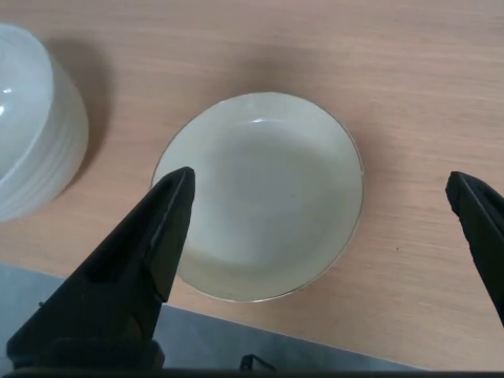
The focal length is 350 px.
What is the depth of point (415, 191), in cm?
26.0
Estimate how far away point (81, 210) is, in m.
0.285
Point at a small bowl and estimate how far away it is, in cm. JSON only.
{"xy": [25, 120], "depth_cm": 30.7}
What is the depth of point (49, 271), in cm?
26.8
